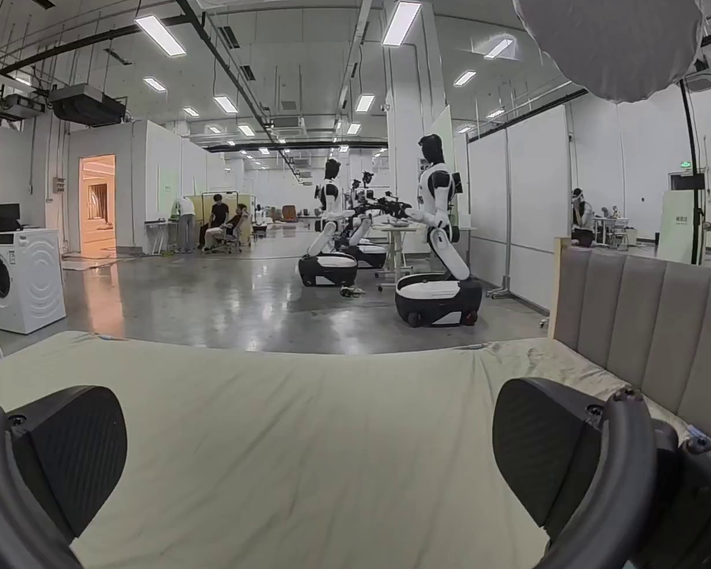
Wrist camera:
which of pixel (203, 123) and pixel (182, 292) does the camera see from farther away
pixel (203, 123)
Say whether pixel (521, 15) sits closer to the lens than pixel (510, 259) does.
yep
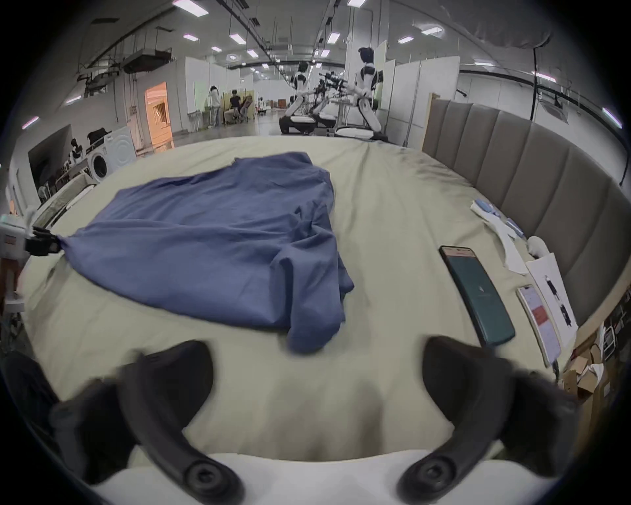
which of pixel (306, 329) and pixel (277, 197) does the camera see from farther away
pixel (277, 197)
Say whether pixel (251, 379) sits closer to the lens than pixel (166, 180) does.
yep
